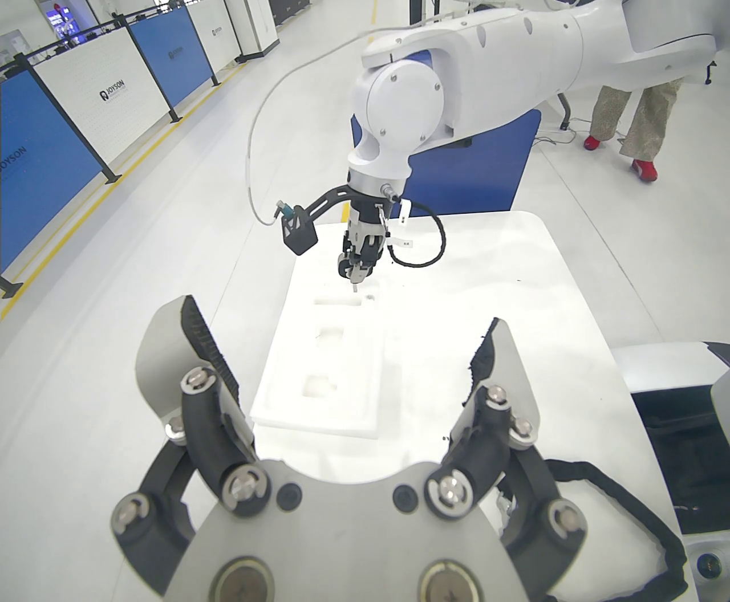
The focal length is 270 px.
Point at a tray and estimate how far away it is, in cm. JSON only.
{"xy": [324, 363], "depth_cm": 46.5}
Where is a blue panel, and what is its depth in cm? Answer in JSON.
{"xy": [472, 170], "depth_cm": 64.2}
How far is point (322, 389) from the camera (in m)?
0.44
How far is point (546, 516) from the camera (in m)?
0.06
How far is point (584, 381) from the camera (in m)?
0.41
